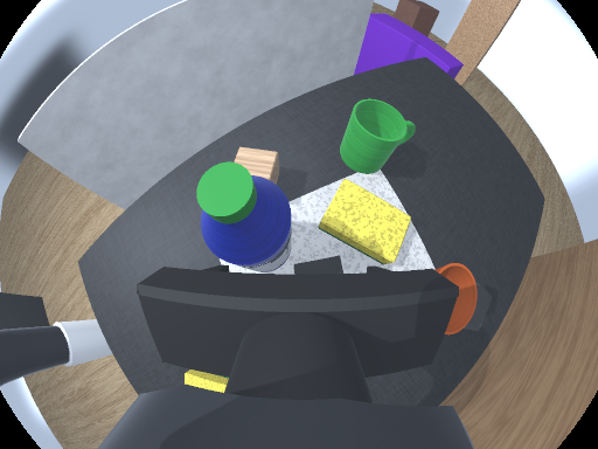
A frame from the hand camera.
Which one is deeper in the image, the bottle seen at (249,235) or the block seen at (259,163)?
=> The block.
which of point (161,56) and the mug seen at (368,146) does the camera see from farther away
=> Point (161,56).
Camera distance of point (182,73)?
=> 13.6 in.
